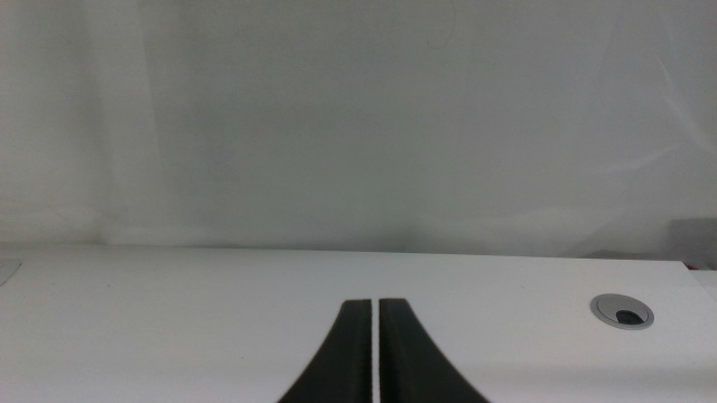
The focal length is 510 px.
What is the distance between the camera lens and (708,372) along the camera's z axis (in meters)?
0.420

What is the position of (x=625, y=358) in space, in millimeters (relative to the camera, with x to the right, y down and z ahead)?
(235, 133, 437)

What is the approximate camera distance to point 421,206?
1.990 feet

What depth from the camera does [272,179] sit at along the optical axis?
0.595 metres

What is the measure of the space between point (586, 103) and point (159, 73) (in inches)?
18.07

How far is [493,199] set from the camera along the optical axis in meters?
0.602

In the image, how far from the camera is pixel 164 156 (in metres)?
0.582

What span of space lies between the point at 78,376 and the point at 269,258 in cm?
23.3

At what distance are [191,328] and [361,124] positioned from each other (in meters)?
0.275

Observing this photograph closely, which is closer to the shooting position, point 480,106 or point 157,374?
point 157,374

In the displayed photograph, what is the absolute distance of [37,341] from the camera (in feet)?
1.548

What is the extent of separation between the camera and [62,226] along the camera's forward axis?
2.073 ft

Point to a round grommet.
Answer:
(624, 312)

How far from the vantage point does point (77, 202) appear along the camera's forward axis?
61.4 cm

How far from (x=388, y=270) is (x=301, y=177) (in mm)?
147

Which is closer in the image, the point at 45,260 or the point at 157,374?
the point at 157,374

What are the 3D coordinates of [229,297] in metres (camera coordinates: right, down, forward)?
(-0.129, 0.098, 0.533)
